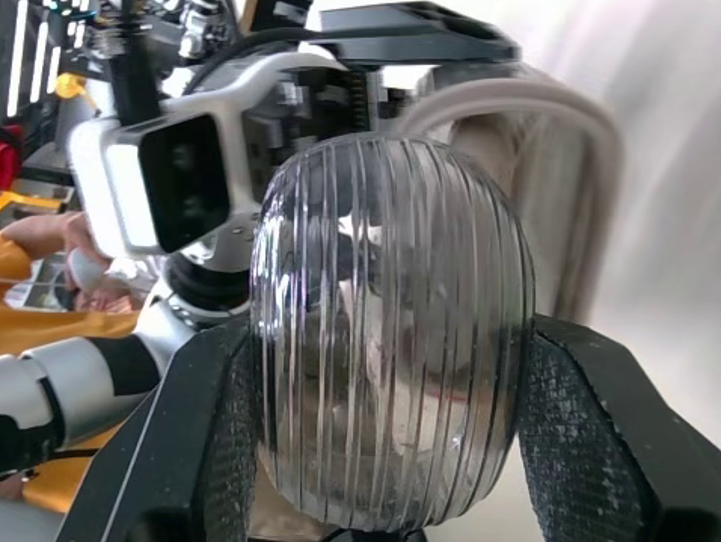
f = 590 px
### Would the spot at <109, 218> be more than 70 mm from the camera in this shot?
yes

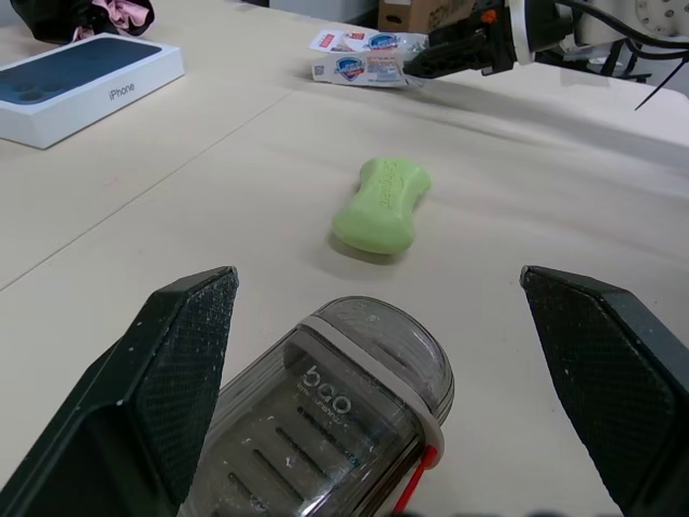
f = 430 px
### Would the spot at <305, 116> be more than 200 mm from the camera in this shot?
yes

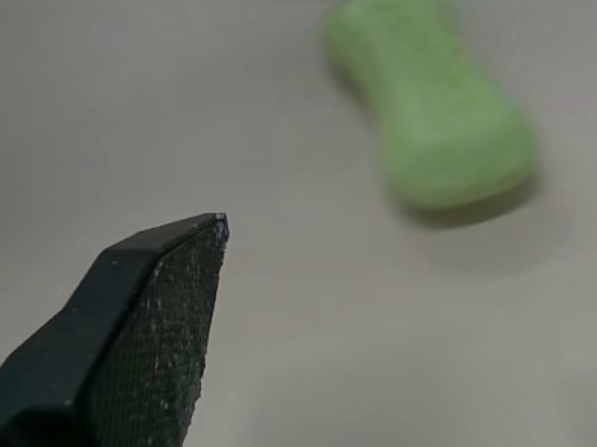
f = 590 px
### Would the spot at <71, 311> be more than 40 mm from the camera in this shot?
yes

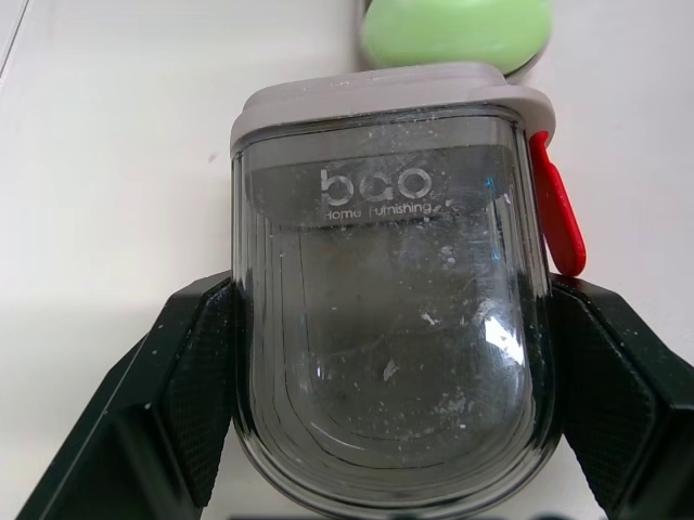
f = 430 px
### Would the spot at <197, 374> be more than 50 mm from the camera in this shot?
yes

